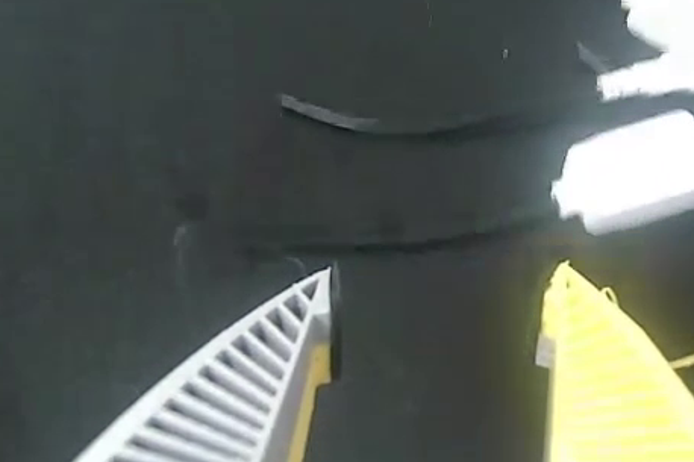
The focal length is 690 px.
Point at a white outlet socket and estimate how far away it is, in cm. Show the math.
Location: (640, 168)
Endpoints: (622, 127), (649, 221)
Size in pixels = sqrt((649 - 622)**2 + (221 - 127)**2) = 98 px
Real size ~ 3.4 cm
Depth = focal length * real size / size in pixels = 690 * 3.4 / 98 = 23.9 cm
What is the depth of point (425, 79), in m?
0.279
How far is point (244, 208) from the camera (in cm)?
24.5
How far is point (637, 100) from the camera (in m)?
0.276
